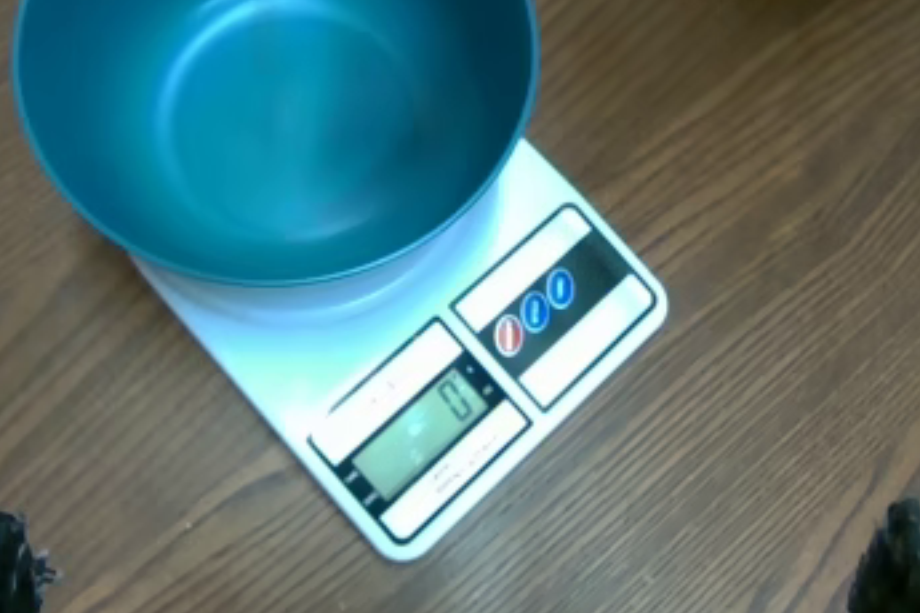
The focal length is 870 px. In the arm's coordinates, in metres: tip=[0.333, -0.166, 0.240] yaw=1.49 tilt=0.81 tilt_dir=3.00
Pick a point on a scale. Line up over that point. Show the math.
Scale: pixel (412, 366)
Spot straight below the gripper: (408, 569)
Gap right in the picture ≈ -0.002 m
Gap up in the picture ≈ 0.073 m
Picture right, in the arm's axes = (cos(yaw), sin(yaw)) = (cos(1.49), sin(1.49)) = (0.081, 0.997)
Picture up, in the arm's axes = (-sin(yaw), cos(yaw)) = (-0.997, 0.081)
Move = gap right × picture right + gap up × picture up = -0.002 × (0.081, 0.997) + 0.073 × (-0.997, 0.081) = (-0.073, 0.004) m
New position = tip + move = (0.333, -0.166) + (-0.073, 0.004) = (0.260, -0.162) m
Length of the move = √((-0.073)² + 0.004²) = 0.073 m
Lined up before the move (within 0.02 m)? 0.073 ≥ 0.02, so no
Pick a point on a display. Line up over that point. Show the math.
Display: pixel (441, 414)
Spot straight below the gripper: (408, 569)
Gap right in the picture ≈ 0.011 m
Gap up in the picture ≈ 0.055 m
Picture right, in the arm's axes = (cos(yaw), sin(yaw)) = (cos(1.49), sin(1.49)) = (0.081, 0.997)
Picture up, in the arm's axes = (-sin(yaw), cos(yaw)) = (-0.997, 0.081)
Move = gap right × picture right + gap up × picture up = 0.011 × (0.081, 0.997) + 0.055 × (-0.997, 0.081) = (-0.054, 0.015) m
New position = tip + move = (0.333, -0.166) + (-0.054, 0.015) = (0.279, -0.151) m
Length of the move = √((-0.054)² + 0.015²) = 0.056 m
Lined up before the move (within 0.02 m)? 0.056 ≥ 0.02, so no
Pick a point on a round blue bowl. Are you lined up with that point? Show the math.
Round blue bowl: pixel (276, 51)
Spot straight below the gripper: (408, 569)
Gap right in the picture ≈ -0.060 m
Gap up in the picture ≈ 0.194 m
Picture right, in the arm's axes = (cos(yaw), sin(yaw)) = (cos(1.49), sin(1.49)) = (0.081, 0.997)
Picture up, in the arm's axes = (-sin(yaw), cos(yaw)) = (-0.997, 0.081)
Move = gap right × picture right + gap up × picture up = -0.060 × (0.081, 0.997) + 0.194 × (-0.997, 0.081) = (-0.198, -0.044) m
New position = tip + move = (0.333, -0.166) + (-0.198, -0.044) = (0.135, -0.210) m
Length of the move = √((-0.198)² + (-0.044)²) = 0.203 m
Lined up (within 0.02 m)? 0.203 ≥ 0.02, so no
